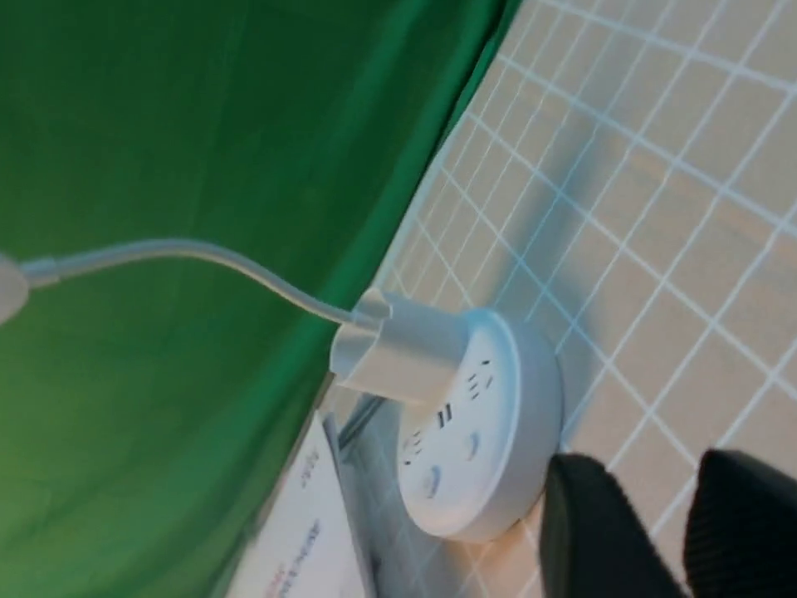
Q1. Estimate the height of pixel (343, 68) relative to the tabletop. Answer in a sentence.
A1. Its height is 0.10m.

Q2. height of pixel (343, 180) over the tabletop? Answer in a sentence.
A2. Its height is 0.06m.

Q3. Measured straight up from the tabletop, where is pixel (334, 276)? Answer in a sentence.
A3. It's 0.03m up.

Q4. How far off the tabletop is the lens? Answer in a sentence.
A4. The camera is at 0.24m.

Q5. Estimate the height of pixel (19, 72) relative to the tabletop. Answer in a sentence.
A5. It's 0.33m up.

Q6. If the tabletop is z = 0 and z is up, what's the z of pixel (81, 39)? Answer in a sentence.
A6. Its height is 0.29m.

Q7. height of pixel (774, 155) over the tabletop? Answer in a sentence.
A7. Its height is 0.00m.

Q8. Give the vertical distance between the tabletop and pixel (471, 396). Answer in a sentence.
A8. Its height is 0.03m.

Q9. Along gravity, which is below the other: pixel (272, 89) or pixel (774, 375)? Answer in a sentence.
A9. Pixel (774, 375) is lower.

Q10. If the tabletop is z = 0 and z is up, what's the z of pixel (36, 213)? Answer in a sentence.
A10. Its height is 0.29m.

